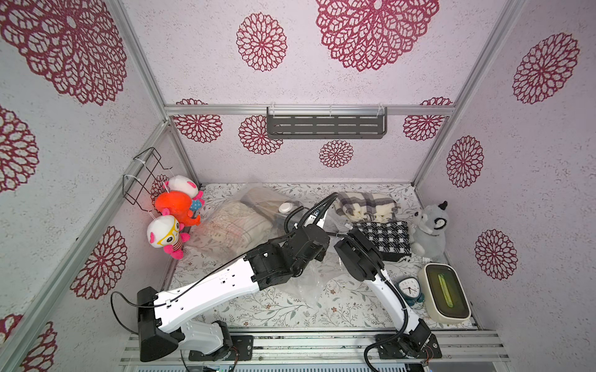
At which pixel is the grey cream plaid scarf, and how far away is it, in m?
(373, 207), 1.067 m
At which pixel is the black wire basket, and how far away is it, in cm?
(145, 170), 80.6 cm
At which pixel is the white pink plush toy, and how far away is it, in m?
(178, 183), 0.961 m
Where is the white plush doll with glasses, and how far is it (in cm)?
(163, 231), 81.1 cm
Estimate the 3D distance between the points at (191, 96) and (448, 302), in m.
1.22
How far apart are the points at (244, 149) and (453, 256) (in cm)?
106.8
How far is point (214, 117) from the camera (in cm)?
99.0
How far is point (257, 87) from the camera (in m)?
0.89
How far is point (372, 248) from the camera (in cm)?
66.6
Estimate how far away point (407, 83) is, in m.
0.89
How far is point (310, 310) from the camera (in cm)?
83.5
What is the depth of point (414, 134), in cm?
106.3
